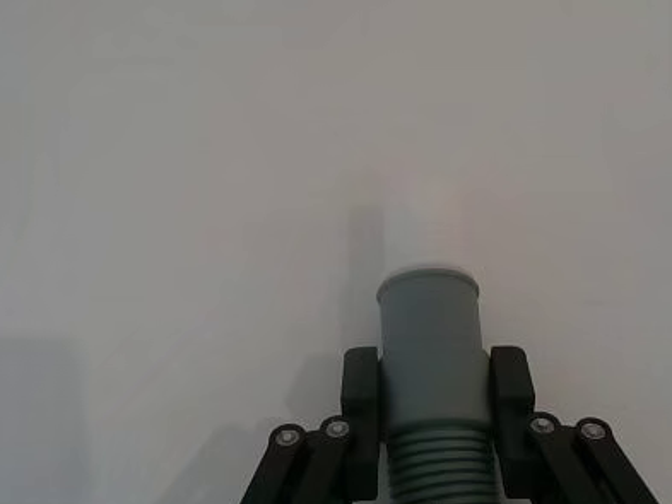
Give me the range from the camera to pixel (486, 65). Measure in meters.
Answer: It's roughly 0.241 meters from the lens.
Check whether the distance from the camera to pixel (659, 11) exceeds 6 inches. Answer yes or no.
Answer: Yes
